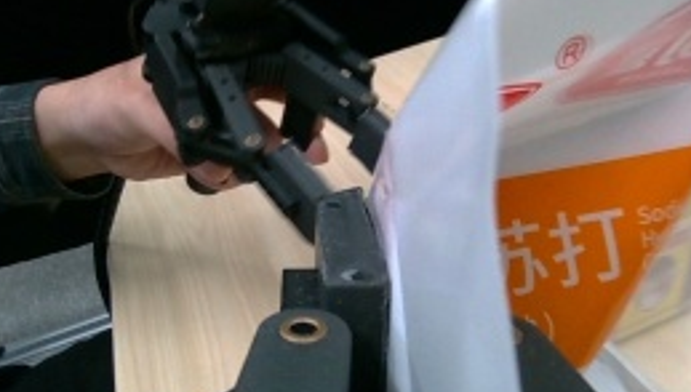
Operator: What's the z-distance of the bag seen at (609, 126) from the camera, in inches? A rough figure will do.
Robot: 4 inches
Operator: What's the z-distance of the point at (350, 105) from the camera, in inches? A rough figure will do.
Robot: 10 inches
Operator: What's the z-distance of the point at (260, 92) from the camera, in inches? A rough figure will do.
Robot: 11 inches
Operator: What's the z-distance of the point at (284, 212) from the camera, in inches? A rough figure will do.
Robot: 9 inches
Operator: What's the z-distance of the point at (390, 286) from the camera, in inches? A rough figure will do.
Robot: 3 inches
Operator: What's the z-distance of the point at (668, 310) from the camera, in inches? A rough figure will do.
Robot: 11 inches
